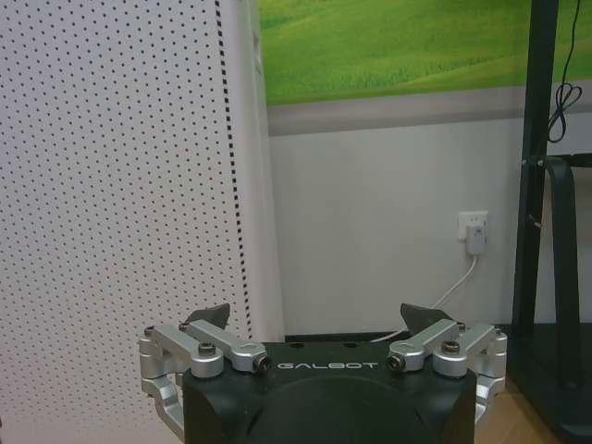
The point at 392,264 appears at a camera distance of 110.5 centimeters.
The distance between the camera and the point at 32,374 comes out to 68.7 centimeters.
Taking depth into account, the point at 415,213 and the point at 136,385 are 82.7 centimeters apart.
The point at 278,324 is at a depth of 85.2 centimeters.
Relative to the camera, the point at 304,120 sits at a depth of 103.0 centimeters.
The depth of the point at 415,213 is 106.7 centimeters.
In terms of distance to the camera, between the point at 554,365 and the point at 136,385 the larger belongs to the point at 554,365.
